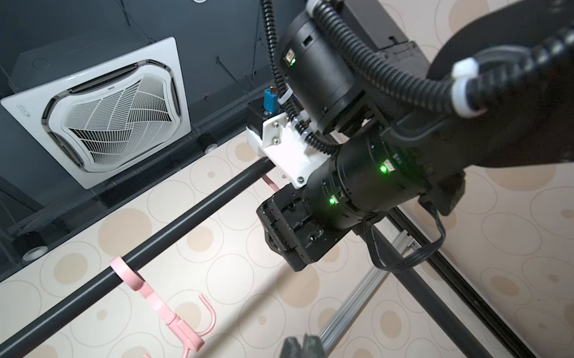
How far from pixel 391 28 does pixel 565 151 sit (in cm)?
10.2

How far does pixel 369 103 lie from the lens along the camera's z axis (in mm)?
153

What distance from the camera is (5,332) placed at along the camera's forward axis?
0.507 metres

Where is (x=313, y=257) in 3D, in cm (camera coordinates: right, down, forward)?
(2.3, 6.3, 22.8)

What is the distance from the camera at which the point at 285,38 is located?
0.536ft

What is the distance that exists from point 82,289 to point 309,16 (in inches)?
10.85

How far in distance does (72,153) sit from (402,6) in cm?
210.9

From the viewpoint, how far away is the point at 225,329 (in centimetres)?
57.0

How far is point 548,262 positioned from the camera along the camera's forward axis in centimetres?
50.4

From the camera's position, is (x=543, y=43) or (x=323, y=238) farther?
(x=323, y=238)

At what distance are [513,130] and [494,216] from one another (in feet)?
1.913

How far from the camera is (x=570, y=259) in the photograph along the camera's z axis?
0.471 m

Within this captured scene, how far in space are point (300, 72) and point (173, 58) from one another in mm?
2064

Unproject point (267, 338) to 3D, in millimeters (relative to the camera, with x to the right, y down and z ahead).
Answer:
(-40, 325, 578)

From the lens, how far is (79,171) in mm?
2008

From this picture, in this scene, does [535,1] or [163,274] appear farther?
[163,274]

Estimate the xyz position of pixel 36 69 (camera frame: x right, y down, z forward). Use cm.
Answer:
(-136.6, -55.8, 160.7)

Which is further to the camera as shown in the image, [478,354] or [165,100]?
[165,100]

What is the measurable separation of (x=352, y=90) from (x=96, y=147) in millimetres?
2245

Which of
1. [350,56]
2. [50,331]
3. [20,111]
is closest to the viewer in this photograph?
[350,56]

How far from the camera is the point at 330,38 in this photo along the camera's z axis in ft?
0.483

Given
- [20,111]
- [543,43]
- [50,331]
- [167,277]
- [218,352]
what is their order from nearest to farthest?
1. [543,43]
2. [50,331]
3. [218,352]
4. [167,277]
5. [20,111]

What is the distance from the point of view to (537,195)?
1.520ft
